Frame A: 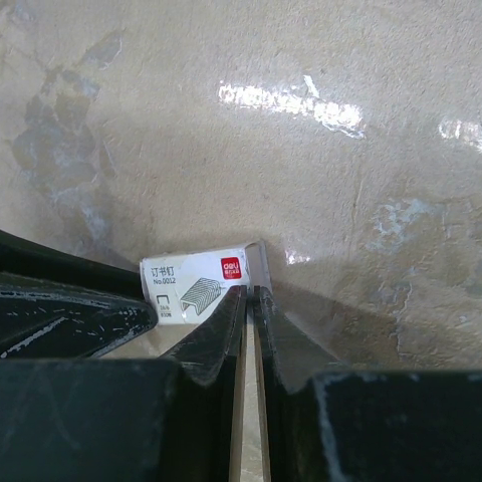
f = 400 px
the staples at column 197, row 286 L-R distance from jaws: Left 2.2 cm.
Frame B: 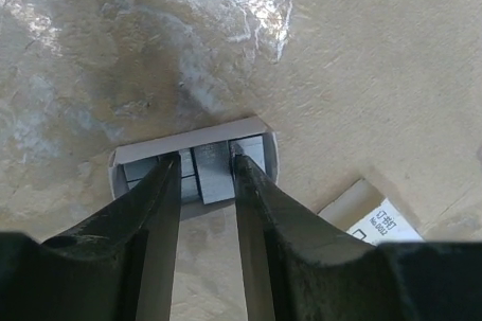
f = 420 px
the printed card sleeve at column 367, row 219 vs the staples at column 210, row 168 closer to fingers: The staples.
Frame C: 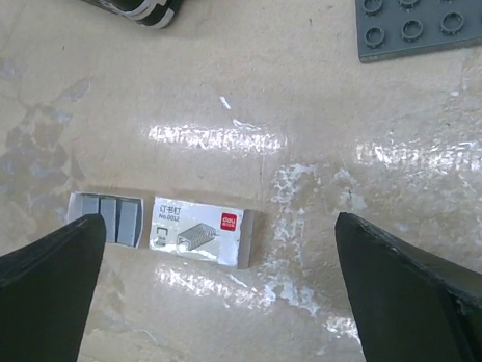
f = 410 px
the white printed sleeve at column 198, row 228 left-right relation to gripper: Left.
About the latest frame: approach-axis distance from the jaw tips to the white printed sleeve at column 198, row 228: 3.4 cm.
